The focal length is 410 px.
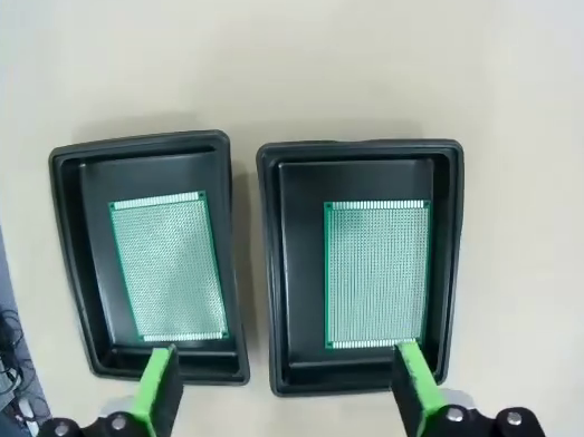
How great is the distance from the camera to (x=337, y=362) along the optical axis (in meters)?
0.32

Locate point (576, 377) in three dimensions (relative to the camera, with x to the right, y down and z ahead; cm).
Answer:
(29.8, 16.3, 32.1)

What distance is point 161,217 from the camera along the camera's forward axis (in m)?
0.29

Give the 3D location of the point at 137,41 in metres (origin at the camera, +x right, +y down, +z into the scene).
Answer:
(-0.115, -0.134, 0.268)

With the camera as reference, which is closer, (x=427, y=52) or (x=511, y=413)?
(x=511, y=413)

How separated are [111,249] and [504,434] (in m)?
0.29

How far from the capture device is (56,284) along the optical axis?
309 mm

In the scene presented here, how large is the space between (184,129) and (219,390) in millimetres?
220

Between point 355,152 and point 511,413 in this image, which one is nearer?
point 511,413

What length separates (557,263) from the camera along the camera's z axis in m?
0.30

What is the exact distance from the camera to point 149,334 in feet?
1.03

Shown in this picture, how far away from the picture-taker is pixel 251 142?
283 millimetres

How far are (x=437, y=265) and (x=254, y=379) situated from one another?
6.97 inches

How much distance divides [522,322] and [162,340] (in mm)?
313

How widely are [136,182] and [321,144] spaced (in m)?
0.14

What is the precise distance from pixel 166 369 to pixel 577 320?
1.207 feet

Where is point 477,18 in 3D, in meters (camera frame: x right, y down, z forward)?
(0.142, -0.155, 0.260)

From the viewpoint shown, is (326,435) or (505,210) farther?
(326,435)

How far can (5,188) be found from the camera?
0.29m

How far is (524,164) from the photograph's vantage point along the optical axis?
0.28 m

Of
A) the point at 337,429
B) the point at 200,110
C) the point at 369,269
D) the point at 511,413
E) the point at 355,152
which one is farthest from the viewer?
the point at 337,429

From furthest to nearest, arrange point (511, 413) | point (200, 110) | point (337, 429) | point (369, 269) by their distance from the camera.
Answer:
point (337, 429) → point (369, 269) → point (200, 110) → point (511, 413)

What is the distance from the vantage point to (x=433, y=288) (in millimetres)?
292
